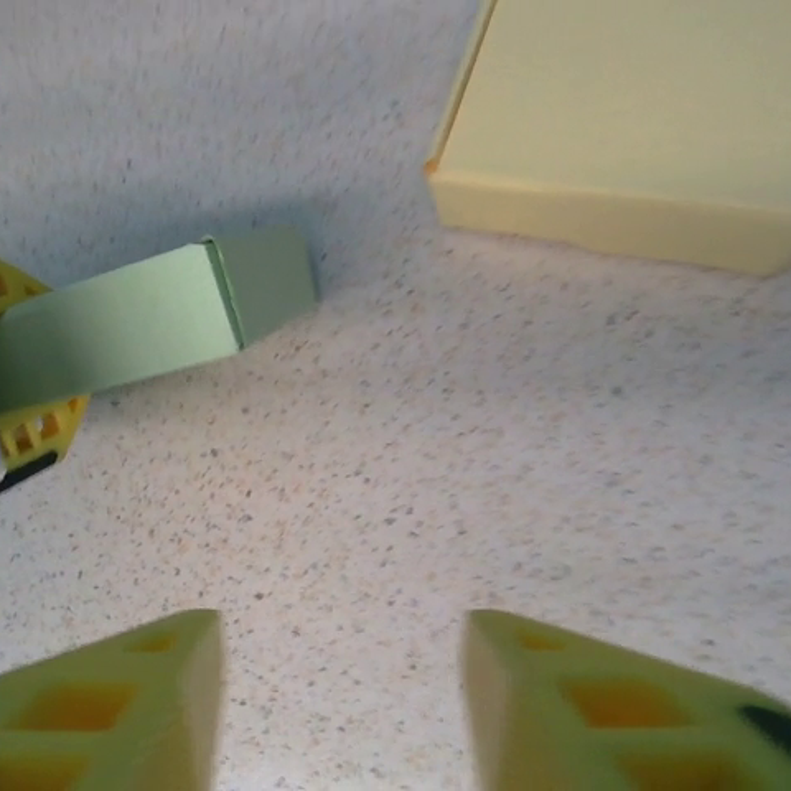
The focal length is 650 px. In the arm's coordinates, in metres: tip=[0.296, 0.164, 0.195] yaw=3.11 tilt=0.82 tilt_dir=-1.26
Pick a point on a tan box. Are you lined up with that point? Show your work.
Tan box: pixel (673, 131)
Spot straight below the gripper: (497, 616)
Offset right in the picture ≈ 0.085 m
Offset up in the picture ≈ 0.177 m
Picture right, in the arm's axes = (cos(yaw), sin(yaw)) = (cos(3.11), sin(3.11)) = (-1.000, 0.032)
Picture up, in the arm's axes = (-sin(yaw), cos(yaw)) = (-0.032, -1.000)
Move = offset right × picture right + offset up × picture up = 0.085 × (-1.000, 0.032) + 0.177 × (-0.032, -1.000) = (-0.091, -0.174) m
Goal = tip + move = (0.296, 0.164) + (-0.091, -0.174) = (0.205, -0.010) m
Length of the move = √((-0.091)² + (-0.174)²) = 0.196 m
Lined up (within 0.02 m)? 0.196 ≥ 0.02, so no
